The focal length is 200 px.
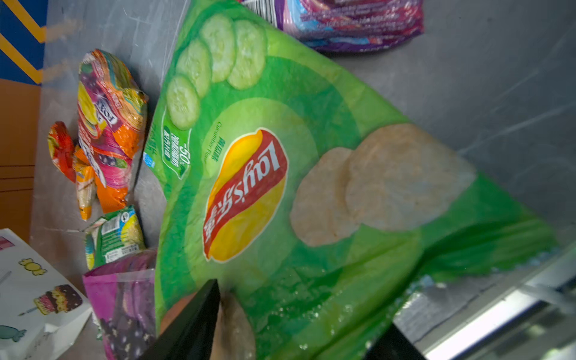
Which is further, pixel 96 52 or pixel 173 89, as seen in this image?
pixel 96 52

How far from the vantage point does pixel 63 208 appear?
417mm

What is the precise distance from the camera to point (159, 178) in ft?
0.680

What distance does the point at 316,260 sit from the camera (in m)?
0.075

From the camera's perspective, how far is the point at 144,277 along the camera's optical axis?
159mm

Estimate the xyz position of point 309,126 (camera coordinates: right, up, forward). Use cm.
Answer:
(1.4, 2.2, 10.0)

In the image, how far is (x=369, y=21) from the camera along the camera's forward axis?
0.328ft

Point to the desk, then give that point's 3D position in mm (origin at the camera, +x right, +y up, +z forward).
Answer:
(483,78), at (96, 42, 96)

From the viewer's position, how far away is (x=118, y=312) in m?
0.165

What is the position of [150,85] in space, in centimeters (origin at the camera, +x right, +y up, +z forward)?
(-14.8, 9.4, 23.0)

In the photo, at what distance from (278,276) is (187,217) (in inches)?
4.16

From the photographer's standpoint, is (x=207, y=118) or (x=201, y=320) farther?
(x=207, y=118)

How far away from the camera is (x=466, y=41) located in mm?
98

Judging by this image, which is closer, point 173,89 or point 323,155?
point 323,155

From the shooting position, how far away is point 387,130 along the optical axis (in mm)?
76

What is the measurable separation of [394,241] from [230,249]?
7.9 centimetres

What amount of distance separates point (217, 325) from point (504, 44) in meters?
0.176
